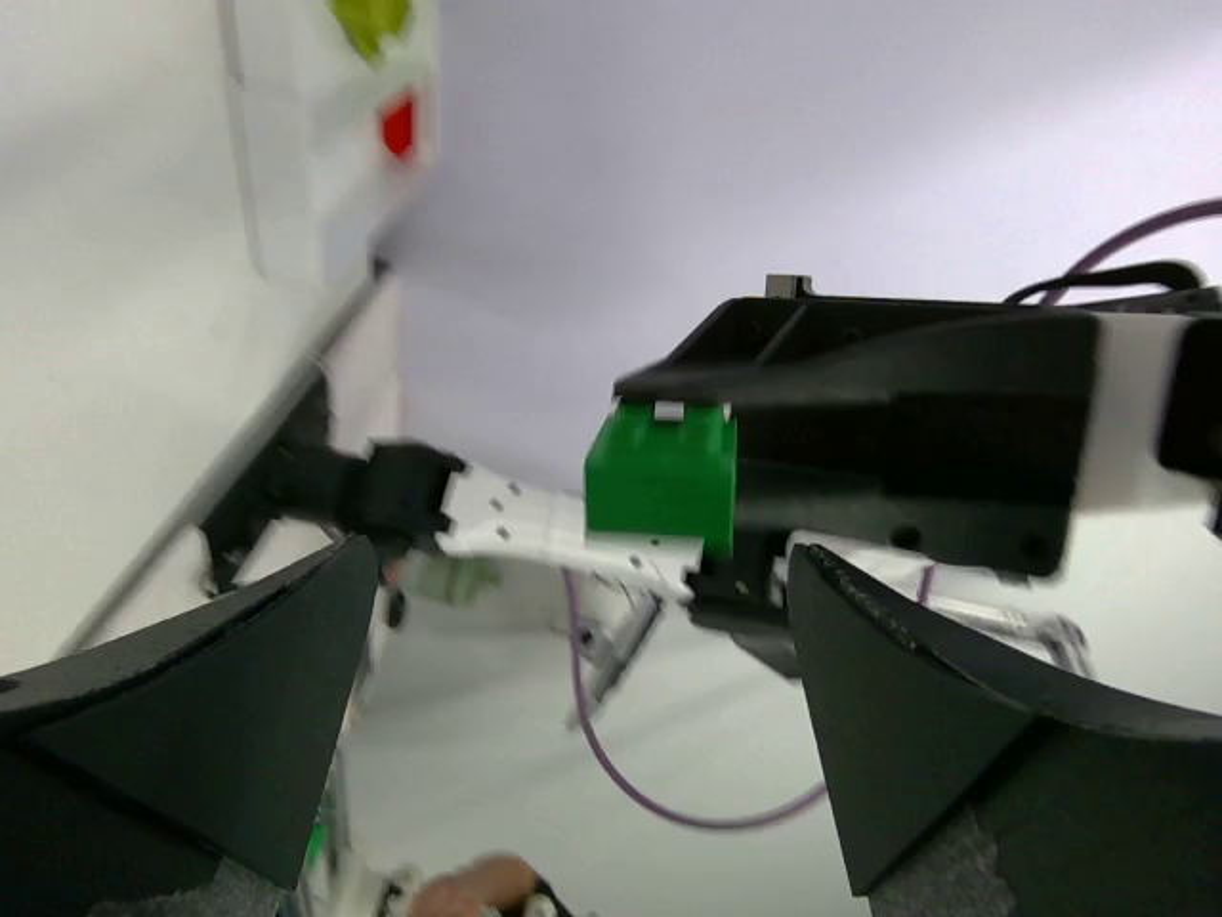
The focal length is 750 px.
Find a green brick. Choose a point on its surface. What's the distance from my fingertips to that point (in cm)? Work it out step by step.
Where the fingertips would meet: pixel (578, 552), depth ≈ 14.9 cm
Green brick: pixel (659, 476), depth ≈ 15.7 cm
Forward = object depth − fingertip depth = 15.7 − 14.9 = 0.8 cm
Right of the fingertips ≈ 1.7 cm
Down from the fingertips ≈ -1.5 cm
Straight-line distance = √(forward² + right² + down²) = √(0.8² + 1.7² + (-1.5)²) = 2.4 cm
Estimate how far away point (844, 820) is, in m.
0.11
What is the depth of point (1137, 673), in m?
1.03
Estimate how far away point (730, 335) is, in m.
0.22
